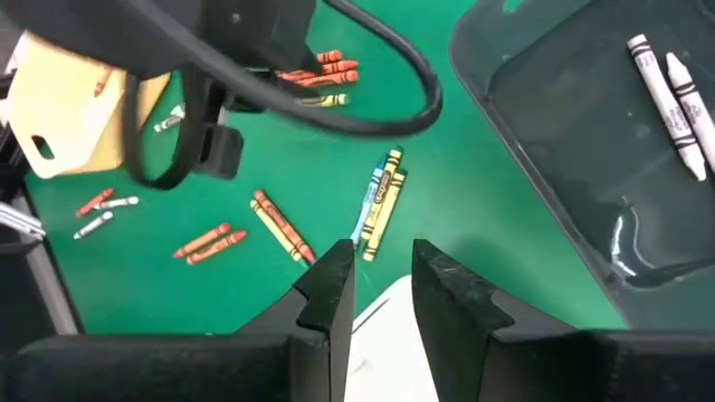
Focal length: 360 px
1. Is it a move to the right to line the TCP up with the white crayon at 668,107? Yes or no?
Yes.
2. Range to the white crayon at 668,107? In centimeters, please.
21.0
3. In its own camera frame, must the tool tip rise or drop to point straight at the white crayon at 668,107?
up
